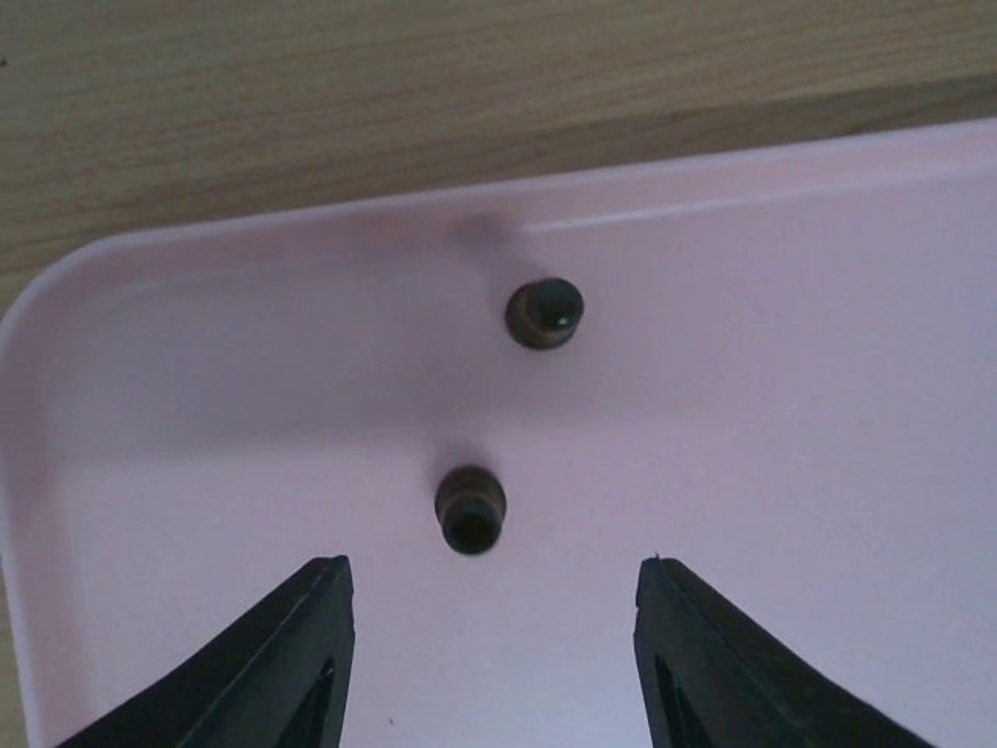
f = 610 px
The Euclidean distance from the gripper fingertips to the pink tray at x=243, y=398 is seven centimetres.
